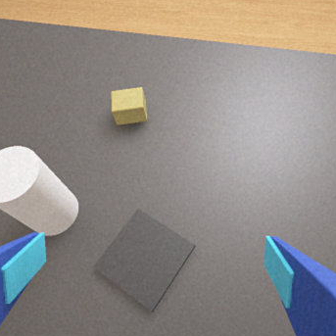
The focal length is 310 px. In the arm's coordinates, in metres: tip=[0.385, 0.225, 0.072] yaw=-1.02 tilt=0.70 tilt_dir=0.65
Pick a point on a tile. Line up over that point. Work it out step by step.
Tile: pixel (145, 259)
Spot straight below the gripper: (178, 288)
Gap right in the image ≈ -0.024 m
Gap up in the image ≈ 0.020 m
Image right, in the arm's axes = (cos(yaw), sin(yaw)) = (cos(-1.02), sin(-1.02)) = (0.523, -0.852)
Image up, in the arm's axes = (-sin(yaw), cos(yaw)) = (0.852, 0.523)
Move = gap right × image right + gap up × image up = -0.024 × (0.523, -0.852) + 0.020 × (0.852, 0.523) = (0.004, 0.031) m
New position = tip + move = (0.385, 0.225) + (0.004, 0.031) = (0.389, 0.256) m
Length of the move = √(0.004² + 0.031²) = 0.031 m
Already lined up (within 0.02 m)? 0.031 ≥ 0.02, so no
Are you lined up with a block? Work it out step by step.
Block: pixel (128, 106)
Spot straight below the gripper: (178, 288)
Gap right in the image ≈ -0.046 m
Gap up in the image ≈ 0.151 m
Image right, in the arm's axes = (cos(yaw), sin(yaw)) = (cos(-1.02), sin(-1.02)) = (0.523, -0.852)
Image up, in the arm's axes = (-sin(yaw), cos(yaw)) = (0.852, 0.523)
Move = gap right × image right + gap up × image up = -0.046 × (0.523, -0.852) + 0.151 × (0.852, 0.523) = (0.105, 0.118) m
New position = tip + move = (0.385, 0.225) + (0.105, 0.118) = (0.490, 0.343) m
Length of the move = √(0.105² + 0.118²) = 0.158 m
Lined up (within 0.02 m)? 0.158 ≥ 0.02, so no
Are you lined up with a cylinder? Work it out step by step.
Cylinder: pixel (28, 190)
Spot straight below the gripper: (178, 288)
Gap right in the image ≈ -0.088 m
Gap up in the image ≈ 0.047 m
Image right, in the arm's axes = (cos(yaw), sin(yaw)) = (cos(-1.02), sin(-1.02)) = (0.523, -0.852)
Image up, in the arm's axes = (-sin(yaw), cos(yaw)) = (0.852, 0.523)
Move = gap right × image right + gap up × image up = -0.088 × (0.523, -0.852) + 0.047 × (0.852, 0.523) = (-0.006, 0.100) m
New position = tip + move = (0.385, 0.225) + (-0.006, 0.100) = (0.379, 0.325) m
Length of the move = √((-0.006)² + 0.100²) = 0.100 m
Lined up (within 0.02 m)? 0.100 ≥ 0.02, so no
